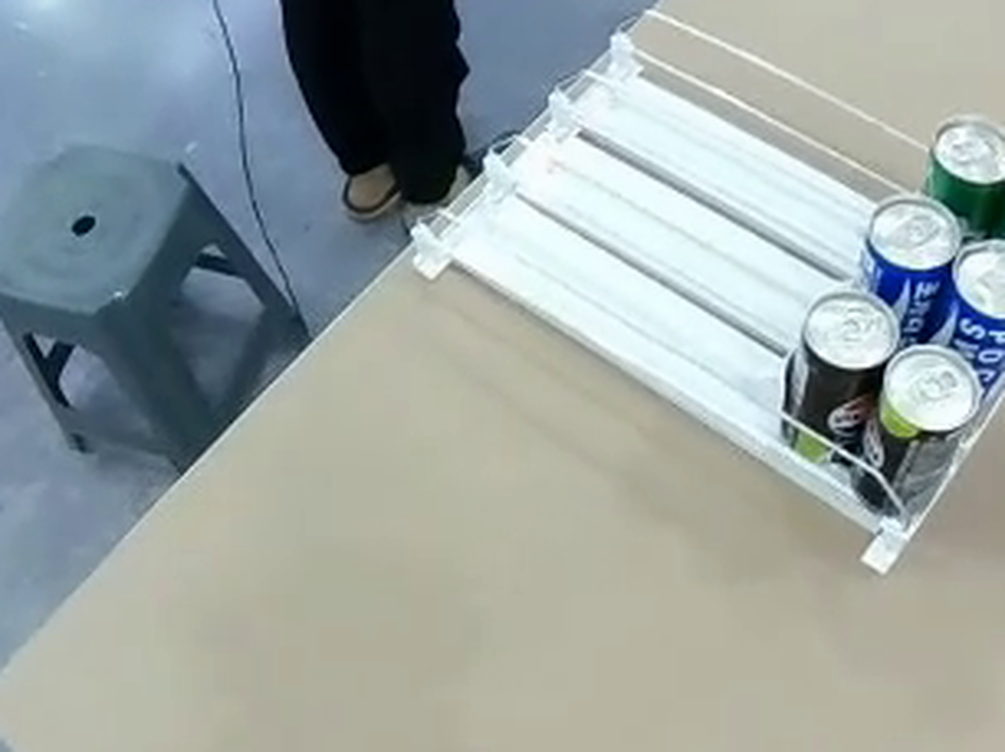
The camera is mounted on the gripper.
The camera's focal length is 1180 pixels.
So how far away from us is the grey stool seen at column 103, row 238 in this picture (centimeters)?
148.7 centimeters

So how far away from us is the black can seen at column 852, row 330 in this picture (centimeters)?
60.7 centimeters

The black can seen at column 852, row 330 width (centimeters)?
5.1 centimeters

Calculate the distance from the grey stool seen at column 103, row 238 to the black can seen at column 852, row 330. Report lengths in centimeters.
113.4 centimeters

